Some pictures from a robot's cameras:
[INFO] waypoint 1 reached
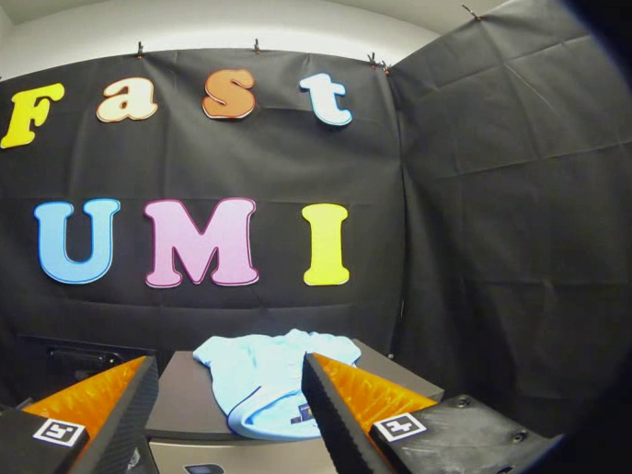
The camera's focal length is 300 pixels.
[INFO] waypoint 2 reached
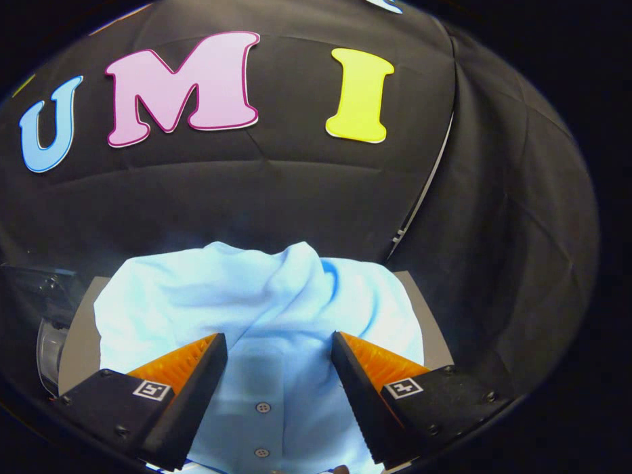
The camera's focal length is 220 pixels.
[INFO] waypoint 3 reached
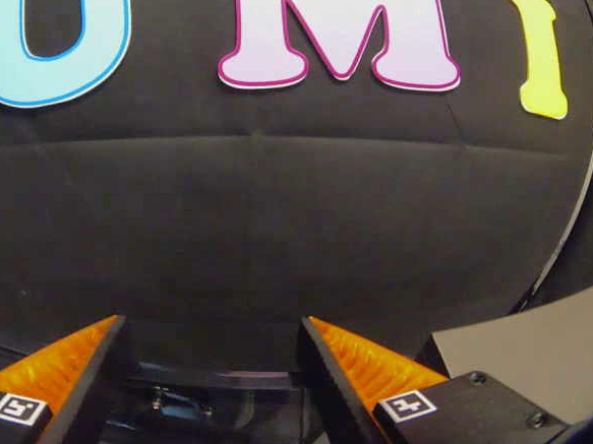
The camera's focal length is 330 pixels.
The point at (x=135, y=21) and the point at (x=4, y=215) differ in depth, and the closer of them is the point at (x=135, y=21).
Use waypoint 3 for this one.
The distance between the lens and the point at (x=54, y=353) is 9.4 centimeters.
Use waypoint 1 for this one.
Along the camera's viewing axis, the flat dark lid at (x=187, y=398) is 30.2 centimeters out.
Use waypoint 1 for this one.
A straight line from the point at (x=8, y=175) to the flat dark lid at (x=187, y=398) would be 114.7 centimeters long.
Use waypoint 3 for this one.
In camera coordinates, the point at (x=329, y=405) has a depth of 10.5 centimeters.
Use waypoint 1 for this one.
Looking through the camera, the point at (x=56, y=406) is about 6.0 centimeters away.
